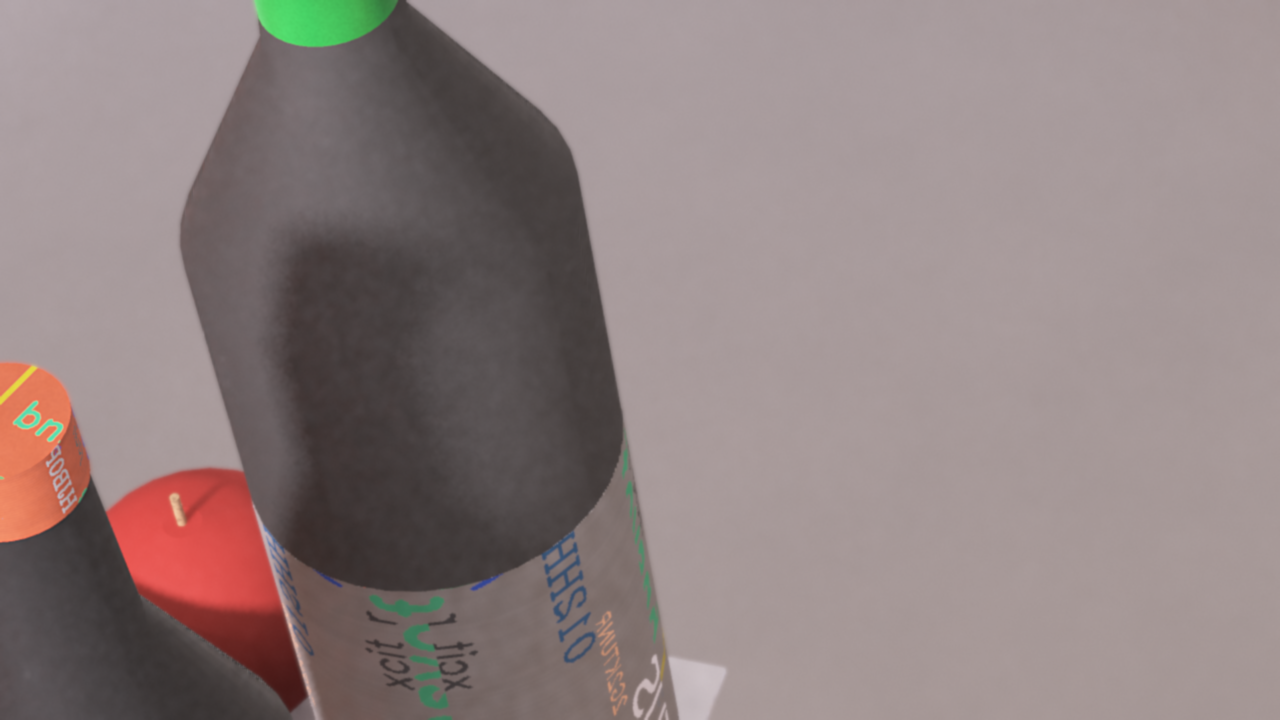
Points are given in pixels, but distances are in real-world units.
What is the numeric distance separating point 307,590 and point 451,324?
0.336 ft

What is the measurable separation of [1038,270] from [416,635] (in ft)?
3.633

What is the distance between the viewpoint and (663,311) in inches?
78.84

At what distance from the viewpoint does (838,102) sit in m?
2.088

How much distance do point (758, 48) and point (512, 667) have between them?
1.220m

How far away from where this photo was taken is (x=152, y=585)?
103.7 centimetres

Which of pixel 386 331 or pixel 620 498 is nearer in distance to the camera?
pixel 386 331

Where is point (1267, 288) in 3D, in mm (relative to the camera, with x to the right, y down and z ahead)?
(305, -35, 1965)

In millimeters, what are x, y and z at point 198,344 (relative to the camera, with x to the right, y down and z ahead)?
(-221, -8, 2026)

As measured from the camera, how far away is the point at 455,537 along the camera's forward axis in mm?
892

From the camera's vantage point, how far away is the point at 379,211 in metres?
0.838

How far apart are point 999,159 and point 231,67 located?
420mm

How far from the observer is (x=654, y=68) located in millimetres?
2122

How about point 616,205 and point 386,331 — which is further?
point 616,205

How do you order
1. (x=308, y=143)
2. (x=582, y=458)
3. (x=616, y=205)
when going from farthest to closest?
(x=616, y=205)
(x=582, y=458)
(x=308, y=143)

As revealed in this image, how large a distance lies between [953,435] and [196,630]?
36.59 inches

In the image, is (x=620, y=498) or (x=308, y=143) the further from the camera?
(x=620, y=498)

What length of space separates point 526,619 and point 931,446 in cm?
101.6

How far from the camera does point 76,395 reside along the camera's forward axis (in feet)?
6.601

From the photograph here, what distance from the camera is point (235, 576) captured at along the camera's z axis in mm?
1037

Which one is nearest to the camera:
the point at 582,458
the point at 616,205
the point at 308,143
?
the point at 308,143

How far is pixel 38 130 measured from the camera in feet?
7.042

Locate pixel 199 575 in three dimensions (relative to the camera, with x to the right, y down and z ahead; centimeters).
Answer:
(-11.3, 5.5, 103.6)
